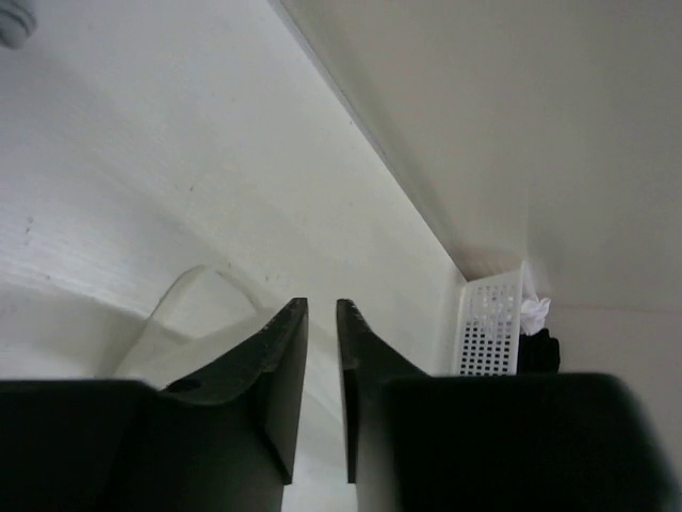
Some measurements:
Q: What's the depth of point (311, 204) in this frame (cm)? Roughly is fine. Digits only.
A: 37
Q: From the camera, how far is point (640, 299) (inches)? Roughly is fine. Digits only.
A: 28
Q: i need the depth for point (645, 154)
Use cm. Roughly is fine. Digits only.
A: 41
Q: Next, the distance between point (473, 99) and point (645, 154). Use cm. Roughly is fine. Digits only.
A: 18
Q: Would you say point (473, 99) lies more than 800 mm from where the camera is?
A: No.
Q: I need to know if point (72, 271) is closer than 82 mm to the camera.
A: No.
